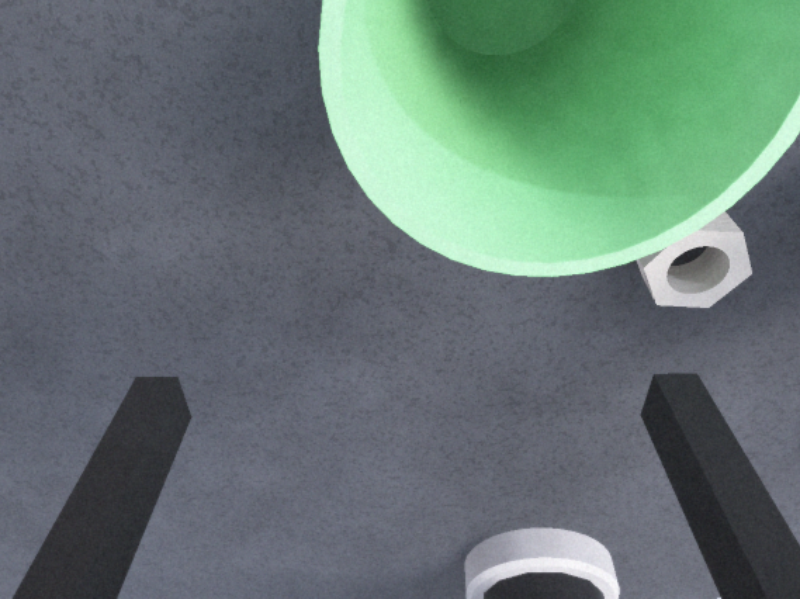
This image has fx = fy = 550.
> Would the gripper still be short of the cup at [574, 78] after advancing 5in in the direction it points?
Nope.
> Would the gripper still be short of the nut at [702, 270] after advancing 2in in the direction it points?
Yep.
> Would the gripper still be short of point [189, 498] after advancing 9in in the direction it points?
Nope.
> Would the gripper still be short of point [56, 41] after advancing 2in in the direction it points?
Yep.
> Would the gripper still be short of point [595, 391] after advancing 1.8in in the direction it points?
Yep.
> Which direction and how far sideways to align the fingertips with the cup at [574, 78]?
Right by 0.040m.
